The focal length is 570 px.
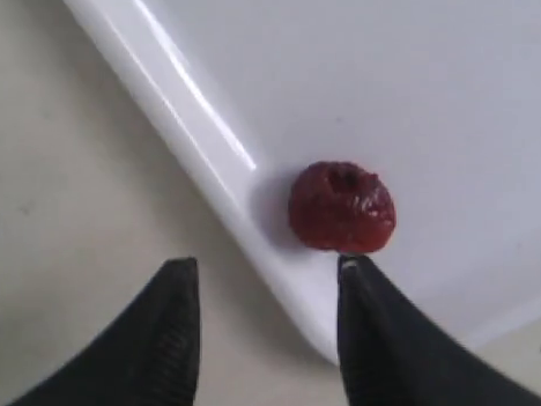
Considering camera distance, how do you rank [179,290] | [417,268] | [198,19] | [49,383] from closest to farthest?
[49,383] < [179,290] < [198,19] < [417,268]

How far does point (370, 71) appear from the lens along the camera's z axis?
0.15 meters

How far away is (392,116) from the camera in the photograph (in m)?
0.16

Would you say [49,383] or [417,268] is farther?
[417,268]

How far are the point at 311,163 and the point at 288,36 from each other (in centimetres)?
3.6

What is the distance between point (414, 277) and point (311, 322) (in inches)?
1.33

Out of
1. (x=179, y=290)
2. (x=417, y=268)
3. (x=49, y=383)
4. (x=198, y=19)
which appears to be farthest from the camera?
(x=417, y=268)

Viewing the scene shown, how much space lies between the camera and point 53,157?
6.50 inches

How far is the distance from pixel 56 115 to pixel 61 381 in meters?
0.10

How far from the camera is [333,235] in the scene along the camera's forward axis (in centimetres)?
14.9

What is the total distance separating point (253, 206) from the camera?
16.2 cm

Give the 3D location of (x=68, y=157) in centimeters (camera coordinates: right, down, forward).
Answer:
(-5.8, -1.3, 16.3)

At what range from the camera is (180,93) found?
6.00 inches

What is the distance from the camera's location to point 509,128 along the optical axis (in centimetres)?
15.9

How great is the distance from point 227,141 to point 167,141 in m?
0.02

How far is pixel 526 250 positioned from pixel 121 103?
0.12 m

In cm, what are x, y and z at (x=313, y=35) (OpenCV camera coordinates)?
(1.2, -4.5, 14.9)

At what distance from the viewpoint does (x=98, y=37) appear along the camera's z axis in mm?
147

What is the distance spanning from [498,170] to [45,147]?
130 millimetres

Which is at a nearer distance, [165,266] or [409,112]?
[165,266]

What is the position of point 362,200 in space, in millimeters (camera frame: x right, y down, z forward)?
(24, -1, 147)

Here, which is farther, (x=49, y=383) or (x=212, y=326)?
(x=212, y=326)

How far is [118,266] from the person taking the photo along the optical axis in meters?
0.18
